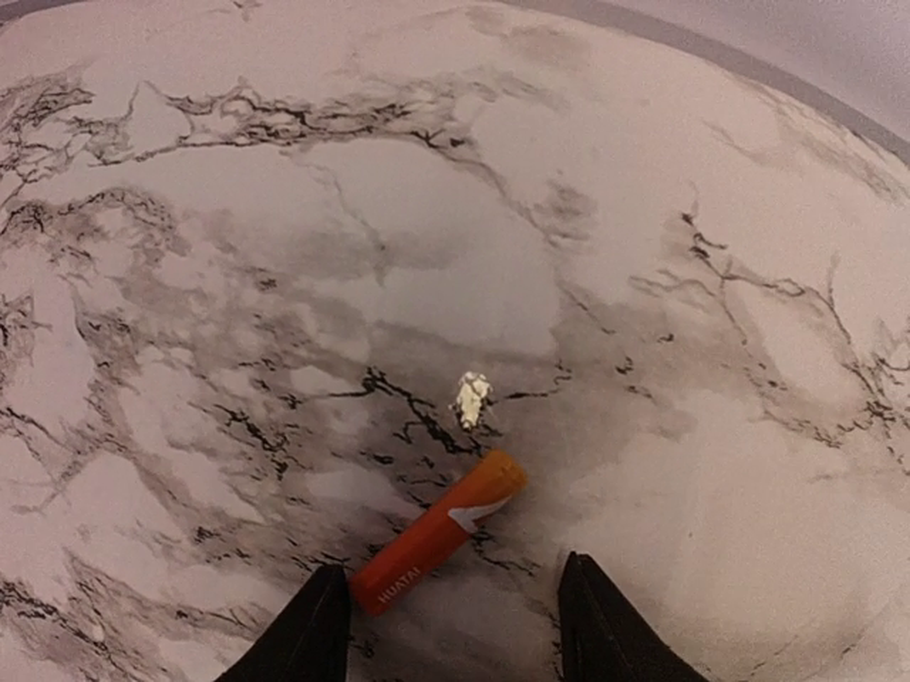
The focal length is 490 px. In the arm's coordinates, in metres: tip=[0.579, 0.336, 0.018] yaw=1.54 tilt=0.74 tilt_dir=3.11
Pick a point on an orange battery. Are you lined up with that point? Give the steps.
Orange battery: pixel (447, 524)
Where the gripper would land if lowered straight down: (454, 579)
Offset right in the picture ≈ -0.001 m
Offset up in the picture ≈ 0.014 m
Picture right, in the arm's axes = (cos(yaw), sin(yaw)) = (cos(1.54), sin(1.54)) = (0.031, 1.000)
Picture up, in the arm's axes = (-sin(yaw), cos(yaw)) = (-1.000, 0.031)
Move = offset right · picture right + offset up · picture up = -0.001 · (0.031, 1.000) + 0.014 · (-1.000, 0.031) = (-0.014, -0.001) m
Target = tip + move = (0.579, 0.336) + (-0.014, -0.001) = (0.565, 0.335) m
Length of the move = √((-0.014)² + (-0.001)²) = 0.014 m
Lined up (within 0.02 m)? 0.014 < 0.02, so yes
